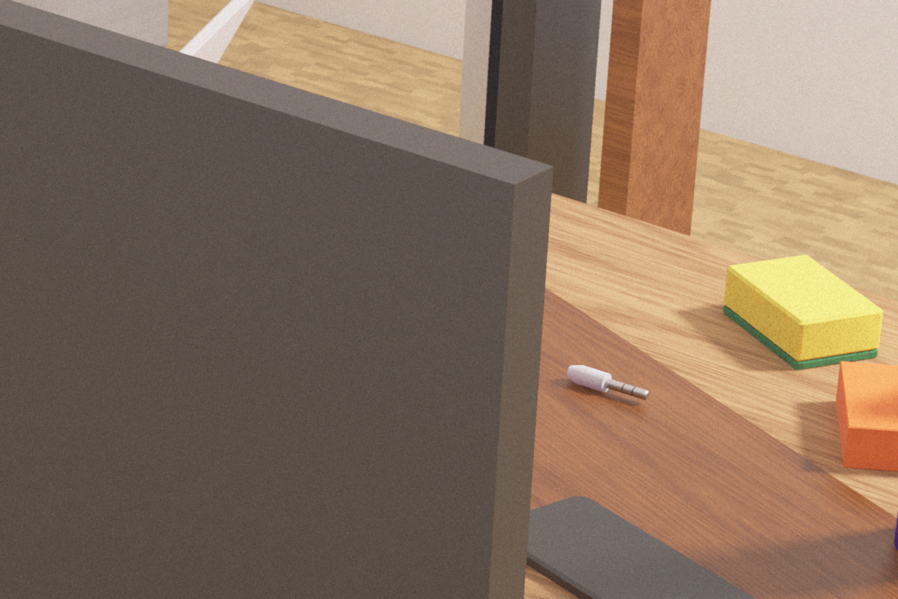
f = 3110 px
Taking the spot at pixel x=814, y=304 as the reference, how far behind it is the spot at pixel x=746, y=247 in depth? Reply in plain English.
2.52m, approximately.
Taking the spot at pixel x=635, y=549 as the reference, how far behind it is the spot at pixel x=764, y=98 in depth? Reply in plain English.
3.14m, approximately.
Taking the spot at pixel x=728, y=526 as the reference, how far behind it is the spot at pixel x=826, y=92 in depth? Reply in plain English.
3.02m, approximately.
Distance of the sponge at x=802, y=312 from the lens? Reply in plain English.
That's 2.04m.
